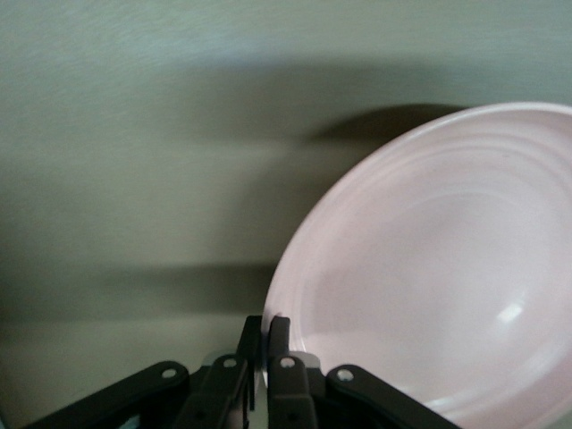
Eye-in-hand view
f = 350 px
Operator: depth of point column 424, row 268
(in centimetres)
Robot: 17.3 centimetres
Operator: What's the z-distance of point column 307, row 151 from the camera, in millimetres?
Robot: 156 millimetres
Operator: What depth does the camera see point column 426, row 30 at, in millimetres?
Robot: 139 millimetres
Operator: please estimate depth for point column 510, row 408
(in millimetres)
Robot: 192 millimetres
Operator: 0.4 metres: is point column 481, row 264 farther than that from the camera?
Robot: no
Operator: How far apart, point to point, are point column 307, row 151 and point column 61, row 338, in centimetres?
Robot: 16.6 centimetres
